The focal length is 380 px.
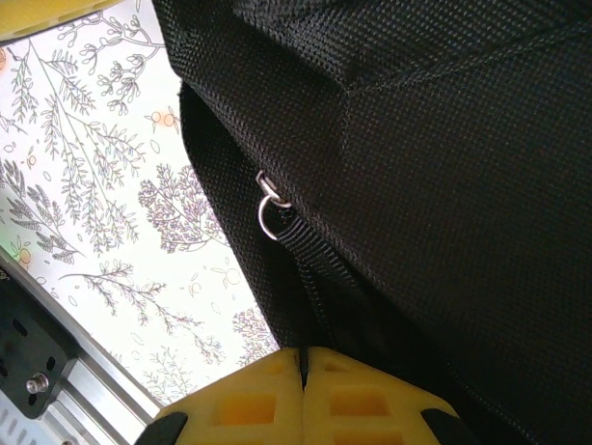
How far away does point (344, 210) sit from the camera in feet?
0.25

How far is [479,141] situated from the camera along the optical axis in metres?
0.07

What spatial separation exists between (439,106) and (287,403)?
0.06 m

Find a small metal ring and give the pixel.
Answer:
(268, 216)

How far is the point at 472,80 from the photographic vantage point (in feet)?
0.22

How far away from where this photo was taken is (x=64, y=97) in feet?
0.78

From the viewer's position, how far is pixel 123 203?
23.0 cm

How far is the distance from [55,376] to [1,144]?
165 mm

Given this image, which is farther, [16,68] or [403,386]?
[16,68]

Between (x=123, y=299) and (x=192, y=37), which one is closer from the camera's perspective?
(x=192, y=37)

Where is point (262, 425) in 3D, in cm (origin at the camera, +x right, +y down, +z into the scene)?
(-0.5, 3.3, 6.1)

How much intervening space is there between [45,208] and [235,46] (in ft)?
0.78

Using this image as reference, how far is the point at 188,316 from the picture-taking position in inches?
8.75

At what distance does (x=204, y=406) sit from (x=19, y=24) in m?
0.11

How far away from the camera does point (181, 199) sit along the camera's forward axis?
216 millimetres

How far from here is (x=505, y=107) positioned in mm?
65

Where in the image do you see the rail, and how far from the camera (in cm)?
(104, 390), 25.1 cm

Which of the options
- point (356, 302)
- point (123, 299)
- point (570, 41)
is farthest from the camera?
point (123, 299)

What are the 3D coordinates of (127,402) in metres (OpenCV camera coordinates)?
(-0.110, 0.117, 0.244)
